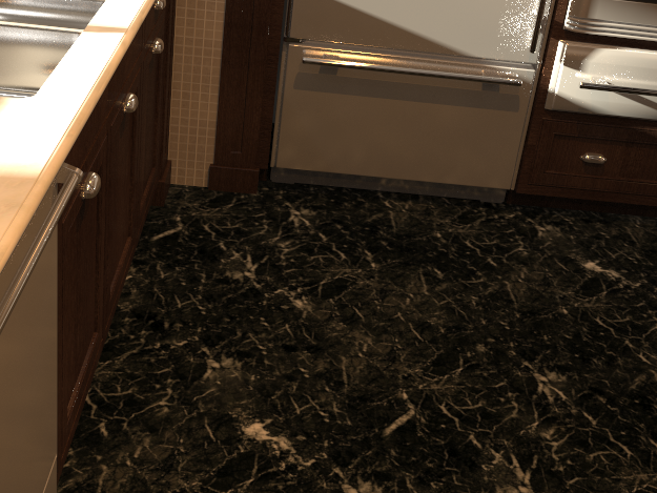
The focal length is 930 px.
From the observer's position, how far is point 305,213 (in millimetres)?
3319

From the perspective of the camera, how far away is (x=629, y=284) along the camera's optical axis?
3.15 m

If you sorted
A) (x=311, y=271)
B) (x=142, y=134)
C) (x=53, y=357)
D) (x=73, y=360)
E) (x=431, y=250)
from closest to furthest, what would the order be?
(x=53, y=357), (x=73, y=360), (x=142, y=134), (x=311, y=271), (x=431, y=250)

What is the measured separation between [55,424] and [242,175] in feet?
5.29

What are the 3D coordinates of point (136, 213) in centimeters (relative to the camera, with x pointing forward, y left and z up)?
(272, 56, 10)

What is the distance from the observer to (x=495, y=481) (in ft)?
7.49

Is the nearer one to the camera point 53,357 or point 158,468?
point 53,357

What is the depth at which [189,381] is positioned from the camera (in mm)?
2472

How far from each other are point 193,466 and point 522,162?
1.75m

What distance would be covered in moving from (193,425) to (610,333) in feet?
4.34

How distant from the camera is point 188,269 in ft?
9.59

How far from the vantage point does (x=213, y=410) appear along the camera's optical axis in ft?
7.83

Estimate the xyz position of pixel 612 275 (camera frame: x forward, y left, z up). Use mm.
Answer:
(3190, -971, -99)

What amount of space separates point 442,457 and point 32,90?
1.32 m

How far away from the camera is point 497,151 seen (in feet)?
11.0

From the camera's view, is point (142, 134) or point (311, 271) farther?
point (311, 271)

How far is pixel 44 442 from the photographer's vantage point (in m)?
1.81

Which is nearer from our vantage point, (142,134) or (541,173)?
(142,134)

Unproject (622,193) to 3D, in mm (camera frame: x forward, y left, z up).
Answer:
(3460, -1104, 196)

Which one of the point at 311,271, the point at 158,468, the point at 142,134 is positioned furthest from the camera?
the point at 311,271

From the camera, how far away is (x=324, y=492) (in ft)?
7.20

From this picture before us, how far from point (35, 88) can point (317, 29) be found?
120cm

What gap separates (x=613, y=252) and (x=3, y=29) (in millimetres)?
2216
